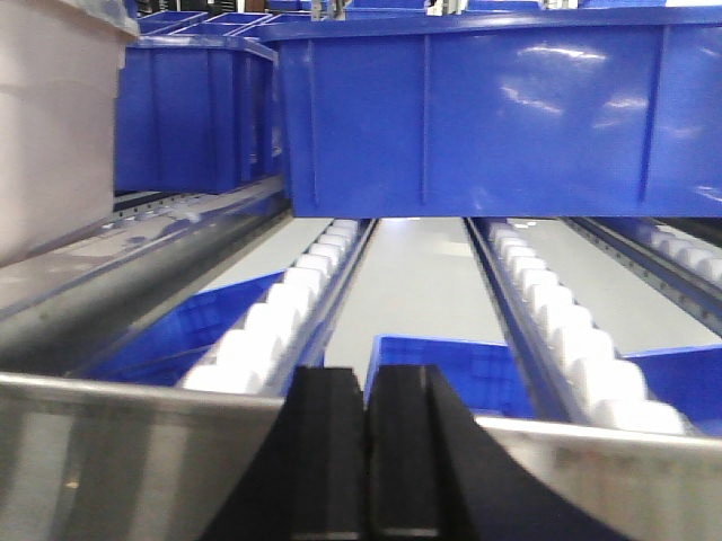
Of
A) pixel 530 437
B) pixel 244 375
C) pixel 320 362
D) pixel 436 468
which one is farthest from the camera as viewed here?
pixel 320 362

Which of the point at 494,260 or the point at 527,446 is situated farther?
the point at 494,260

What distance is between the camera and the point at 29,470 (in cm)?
14.5

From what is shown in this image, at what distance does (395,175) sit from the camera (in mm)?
512

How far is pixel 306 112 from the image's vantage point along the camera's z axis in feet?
1.641

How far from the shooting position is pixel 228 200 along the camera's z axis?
1.489 ft

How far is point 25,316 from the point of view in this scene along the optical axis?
20.4cm

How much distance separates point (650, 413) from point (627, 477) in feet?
0.240

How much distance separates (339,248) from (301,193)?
122 mm

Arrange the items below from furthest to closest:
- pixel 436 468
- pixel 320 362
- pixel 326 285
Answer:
1. pixel 326 285
2. pixel 320 362
3. pixel 436 468

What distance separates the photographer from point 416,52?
0.473 meters

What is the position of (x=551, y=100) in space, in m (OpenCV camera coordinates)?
(0.163, -0.129, 0.476)

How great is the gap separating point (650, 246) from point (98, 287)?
469mm

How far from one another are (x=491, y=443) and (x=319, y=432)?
1.03 inches

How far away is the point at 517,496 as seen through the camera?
7.1cm

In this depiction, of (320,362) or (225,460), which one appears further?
(320,362)

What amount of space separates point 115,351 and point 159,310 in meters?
0.042

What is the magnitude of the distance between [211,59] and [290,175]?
0.176 m

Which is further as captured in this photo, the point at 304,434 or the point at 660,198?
the point at 660,198

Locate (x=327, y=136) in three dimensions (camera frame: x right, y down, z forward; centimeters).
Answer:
(-2.8, -10.5, 50.6)

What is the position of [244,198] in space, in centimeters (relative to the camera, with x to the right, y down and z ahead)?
(-9.5, -4.5, 46.3)

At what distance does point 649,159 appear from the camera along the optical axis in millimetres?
479

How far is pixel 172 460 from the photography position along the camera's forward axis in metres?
0.140
